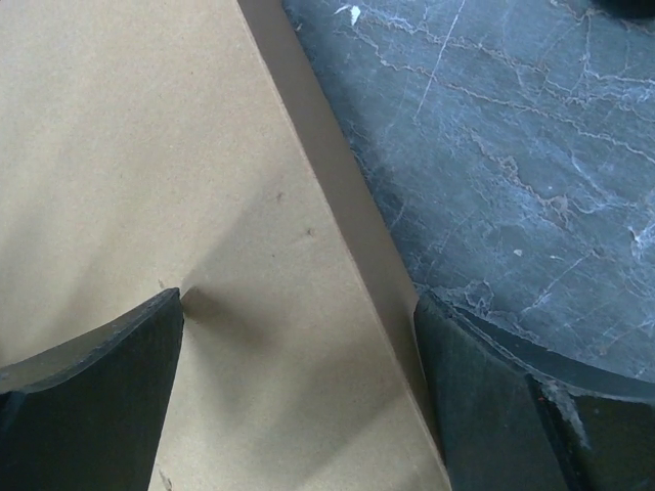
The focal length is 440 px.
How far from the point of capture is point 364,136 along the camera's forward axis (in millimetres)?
193

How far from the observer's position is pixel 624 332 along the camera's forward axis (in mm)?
162

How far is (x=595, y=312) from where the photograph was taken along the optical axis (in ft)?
0.54

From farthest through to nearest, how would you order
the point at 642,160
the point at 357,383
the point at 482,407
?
the point at 642,160 → the point at 357,383 → the point at 482,407

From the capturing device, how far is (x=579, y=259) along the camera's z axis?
16.6 centimetres

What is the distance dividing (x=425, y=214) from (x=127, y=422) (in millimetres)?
133

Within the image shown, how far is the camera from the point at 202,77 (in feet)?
0.49

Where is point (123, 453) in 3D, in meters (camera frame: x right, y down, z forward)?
(-0.045, 0.046, 0.095)

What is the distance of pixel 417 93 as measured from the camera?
0.18 metres

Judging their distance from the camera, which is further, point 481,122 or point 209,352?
point 481,122

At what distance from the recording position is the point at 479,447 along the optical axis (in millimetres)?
96

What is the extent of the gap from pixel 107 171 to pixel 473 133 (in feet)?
0.47

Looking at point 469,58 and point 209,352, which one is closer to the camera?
point 209,352

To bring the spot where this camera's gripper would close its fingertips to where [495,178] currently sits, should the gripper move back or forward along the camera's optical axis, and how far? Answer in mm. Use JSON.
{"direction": "forward", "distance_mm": 26}

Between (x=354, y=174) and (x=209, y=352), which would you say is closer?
(x=209, y=352)

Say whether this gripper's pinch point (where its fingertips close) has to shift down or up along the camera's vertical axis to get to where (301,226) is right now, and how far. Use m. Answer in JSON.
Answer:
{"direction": "up", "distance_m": 0.023}

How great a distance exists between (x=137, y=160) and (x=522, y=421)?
14.6 centimetres

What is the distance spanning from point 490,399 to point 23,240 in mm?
192

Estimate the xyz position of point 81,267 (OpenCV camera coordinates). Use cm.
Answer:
(-9.8, 0.9, 17.0)

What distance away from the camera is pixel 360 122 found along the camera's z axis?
19.3 cm

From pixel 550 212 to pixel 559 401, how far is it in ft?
0.39

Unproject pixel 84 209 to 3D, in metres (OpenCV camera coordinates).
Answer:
(-0.097, -0.014, 0.170)

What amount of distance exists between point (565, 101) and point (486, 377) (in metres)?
0.12

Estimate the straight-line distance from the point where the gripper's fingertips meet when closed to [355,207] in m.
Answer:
0.04

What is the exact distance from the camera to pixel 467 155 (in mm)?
179

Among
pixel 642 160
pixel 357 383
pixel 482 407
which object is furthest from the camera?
pixel 642 160

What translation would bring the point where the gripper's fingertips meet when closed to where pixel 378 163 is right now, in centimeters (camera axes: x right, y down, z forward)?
(3.1, -5.3, 4.2)
